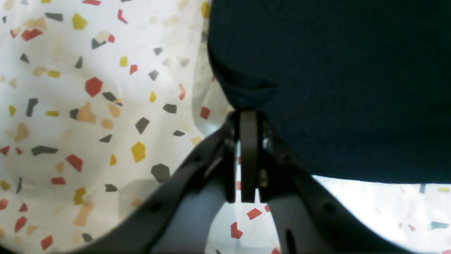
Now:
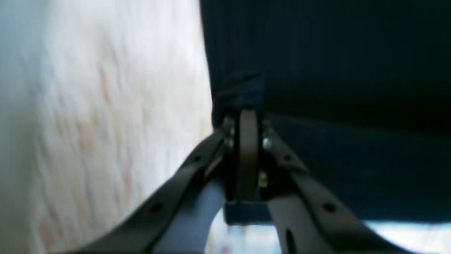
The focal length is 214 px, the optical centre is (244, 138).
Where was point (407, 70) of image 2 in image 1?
out of view
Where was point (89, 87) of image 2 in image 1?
out of view
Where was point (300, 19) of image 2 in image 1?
out of view
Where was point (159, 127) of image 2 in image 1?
[138, 16]
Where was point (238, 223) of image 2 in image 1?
hidden
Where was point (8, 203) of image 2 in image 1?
out of view
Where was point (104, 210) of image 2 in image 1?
[50, 133]
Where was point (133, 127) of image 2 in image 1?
[98, 13]
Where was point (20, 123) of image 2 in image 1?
out of view
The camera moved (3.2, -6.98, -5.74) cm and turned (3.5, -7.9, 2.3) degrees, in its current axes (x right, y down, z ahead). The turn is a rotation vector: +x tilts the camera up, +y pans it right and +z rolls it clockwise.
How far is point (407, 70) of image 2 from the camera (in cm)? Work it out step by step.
Match in image 1: out of view, so can't triangulate
Depth by eye ≈ 18.8 cm
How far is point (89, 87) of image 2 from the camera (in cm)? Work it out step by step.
Match in image 1: out of view, so can't triangulate
Depth by eye ≈ 24.5 cm
